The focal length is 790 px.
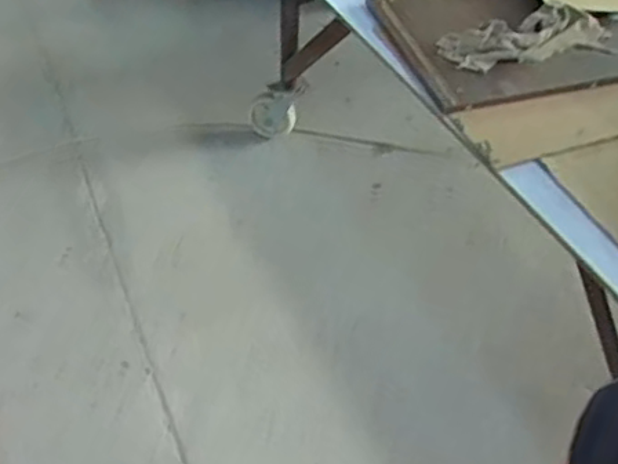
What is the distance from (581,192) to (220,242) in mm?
909

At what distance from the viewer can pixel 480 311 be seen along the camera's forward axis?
1.769 m

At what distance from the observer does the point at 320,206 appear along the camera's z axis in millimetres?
1955

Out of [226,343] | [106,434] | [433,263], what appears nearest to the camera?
[106,434]

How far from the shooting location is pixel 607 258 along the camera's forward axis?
1.046 metres

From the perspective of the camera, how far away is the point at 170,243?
179.5cm

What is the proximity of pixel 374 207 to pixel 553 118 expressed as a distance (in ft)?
2.484

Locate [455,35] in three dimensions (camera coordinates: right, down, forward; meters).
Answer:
(0.261, -0.349, 1.400)

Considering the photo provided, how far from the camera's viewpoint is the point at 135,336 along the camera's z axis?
1685 millimetres

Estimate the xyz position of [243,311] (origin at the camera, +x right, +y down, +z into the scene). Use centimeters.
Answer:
(-14.1, 17.0, 170.8)

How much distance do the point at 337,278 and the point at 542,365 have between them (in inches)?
18.99

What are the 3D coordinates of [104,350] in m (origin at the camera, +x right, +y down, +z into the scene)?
(-0.429, 0.247, 1.671)

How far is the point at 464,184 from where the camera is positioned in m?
2.001

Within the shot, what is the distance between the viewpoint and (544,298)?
5.863 ft

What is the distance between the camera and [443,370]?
164.5cm

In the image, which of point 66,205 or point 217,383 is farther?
point 66,205

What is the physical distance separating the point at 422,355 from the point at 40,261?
0.945 metres

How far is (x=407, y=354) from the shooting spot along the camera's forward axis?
1670mm

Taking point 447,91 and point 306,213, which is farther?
point 306,213

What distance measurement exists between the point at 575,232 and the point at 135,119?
4.170ft

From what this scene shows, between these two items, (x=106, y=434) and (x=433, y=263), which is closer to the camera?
(x=106, y=434)

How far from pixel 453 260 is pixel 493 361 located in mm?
288

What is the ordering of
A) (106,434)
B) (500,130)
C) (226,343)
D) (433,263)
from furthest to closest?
(433,263)
(226,343)
(106,434)
(500,130)
